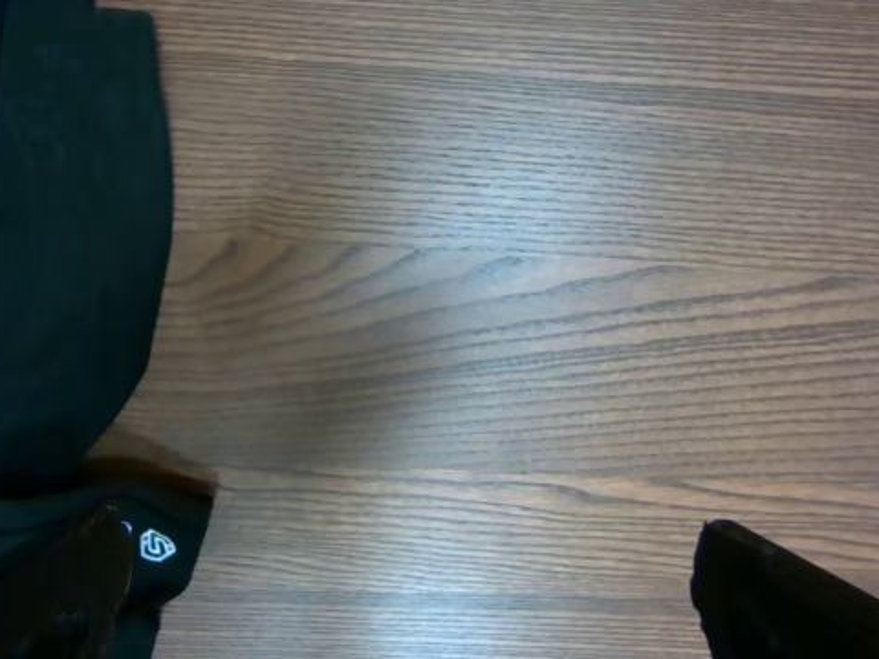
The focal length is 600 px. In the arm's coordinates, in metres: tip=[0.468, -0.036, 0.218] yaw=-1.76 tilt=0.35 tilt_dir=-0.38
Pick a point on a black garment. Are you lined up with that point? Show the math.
Black garment: pixel (0, 204)
Going straight down, the gripper lands at: (384, 347)
Gap right in the picture ≈ -0.187 m
Gap up in the picture ≈ 0.070 m
Picture right, in the arm's axes = (cos(yaw), sin(yaw)) = (cos(-1.76), sin(-1.76)) = (-0.188, -0.982)
Picture up, in the arm's axes = (-sin(yaw), cos(yaw)) = (0.982, -0.188)
Move = gap right * picture right + gap up * picture up = -0.187 * (-0.188, -0.982) + 0.070 * (0.982, -0.188) = (0.104, 0.170) m
Target = tip + move = (0.468, -0.036) + (0.104, 0.170) = (0.572, 0.134) m
Length of the move = sqrt(0.104^2 + 0.170^2) = 0.199 m
Lined up (within 0.02 m)? 0.199 >= 0.02, so no
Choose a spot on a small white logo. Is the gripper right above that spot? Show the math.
Small white logo: pixel (160, 548)
Going straight down, the gripper lands at: (384, 347)
Gap right in the picture ≈ -0.117 m
Gap up in the picture ≈ -0.106 m
Picture right, in the arm's axes = (cos(yaw), sin(yaw)) = (cos(-1.76), sin(-1.76)) = (-0.188, -0.982)
Picture up, in the arm's axes = (-sin(yaw), cos(yaw)) = (0.982, -0.188)
Move = gap right * picture right + gap up * picture up = -0.117 * (-0.188, -0.982) + (-0.106) * (0.982, -0.188) = (-0.082, 0.135) m
Target = tip + move = (0.468, -0.036) + (-0.082, 0.135) = (0.386, 0.099) m
Length of the move = sqrt((-0.082)^2 + 0.135^2) = 0.158 m
Lined up (within 0.02 m)? 0.158 >= 0.02, so no
